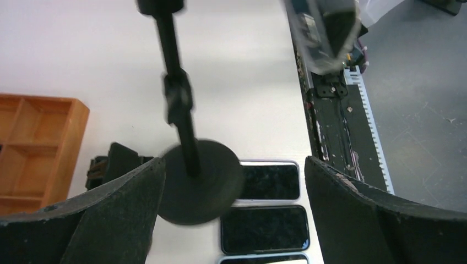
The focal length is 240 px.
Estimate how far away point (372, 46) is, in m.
0.573
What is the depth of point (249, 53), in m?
0.537
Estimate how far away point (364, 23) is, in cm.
40.7
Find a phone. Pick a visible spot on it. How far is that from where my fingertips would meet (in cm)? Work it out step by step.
Where the fingertips would meet: pixel (234, 162), depth ≈ 14.9 cm
Phone: pixel (266, 229), depth ≈ 40.2 cm
Forward = object depth - fingertip depth = 40.2 - 14.9 = 25.3 cm
Right of the fingertips ≈ 5.2 cm
Down from the fingertips ≈ 14.5 cm
Total distance = sqrt(forward^2 + right^2 + down^2) = sqrt(25.3^2 + 5.2^2 + 14.5^2) = 29.6 cm
